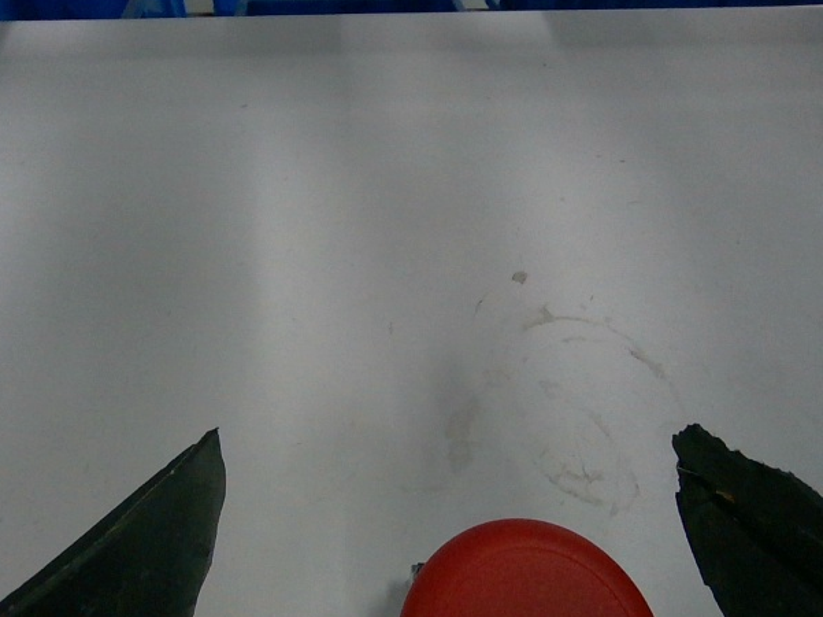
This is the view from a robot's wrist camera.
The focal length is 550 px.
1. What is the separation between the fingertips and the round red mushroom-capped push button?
around 27 mm
